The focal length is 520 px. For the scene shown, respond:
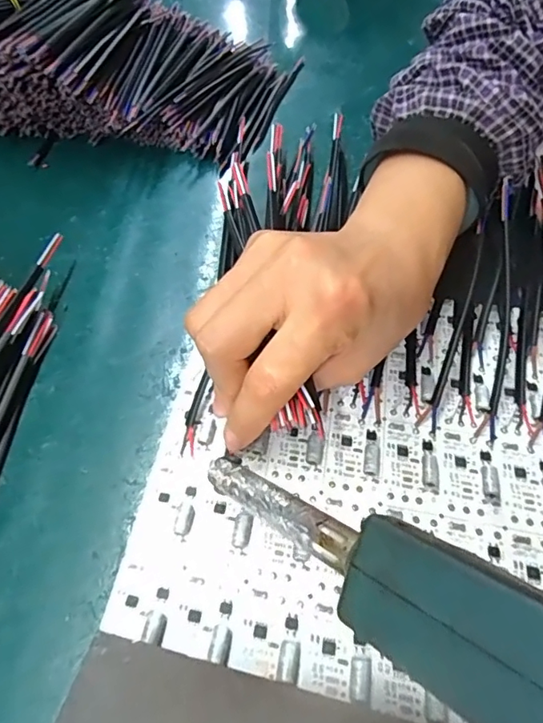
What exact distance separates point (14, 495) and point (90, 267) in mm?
138

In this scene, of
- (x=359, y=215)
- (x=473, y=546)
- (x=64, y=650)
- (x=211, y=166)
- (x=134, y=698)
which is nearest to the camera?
(x=134, y=698)

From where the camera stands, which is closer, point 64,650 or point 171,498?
point 64,650

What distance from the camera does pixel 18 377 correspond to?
0.262 m

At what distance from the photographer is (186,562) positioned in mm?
227

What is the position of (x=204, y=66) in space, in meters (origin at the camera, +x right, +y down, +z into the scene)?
(-0.055, -0.242, 0.387)

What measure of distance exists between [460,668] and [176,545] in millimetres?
138

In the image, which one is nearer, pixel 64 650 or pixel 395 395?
pixel 64 650

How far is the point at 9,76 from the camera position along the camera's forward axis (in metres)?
0.317

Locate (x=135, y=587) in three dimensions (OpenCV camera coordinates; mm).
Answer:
(-54, 86, 222)

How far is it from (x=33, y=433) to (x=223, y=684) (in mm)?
137

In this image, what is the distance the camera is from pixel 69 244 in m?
0.320

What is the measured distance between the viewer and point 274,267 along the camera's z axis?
204 mm

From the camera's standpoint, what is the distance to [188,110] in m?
0.363

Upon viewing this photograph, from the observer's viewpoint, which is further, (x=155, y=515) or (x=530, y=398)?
(x=530, y=398)

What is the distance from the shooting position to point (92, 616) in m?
0.216

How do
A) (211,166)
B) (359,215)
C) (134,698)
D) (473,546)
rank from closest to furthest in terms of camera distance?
1. (134,698)
2. (473,546)
3. (359,215)
4. (211,166)

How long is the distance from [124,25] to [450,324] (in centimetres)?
32.2

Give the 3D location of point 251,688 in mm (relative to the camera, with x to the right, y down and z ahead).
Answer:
(-7, 104, 192)

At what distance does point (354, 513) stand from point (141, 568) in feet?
0.297

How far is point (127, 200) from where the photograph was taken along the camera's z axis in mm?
347

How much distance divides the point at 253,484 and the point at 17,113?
0.330 meters

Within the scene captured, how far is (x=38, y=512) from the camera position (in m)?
0.236
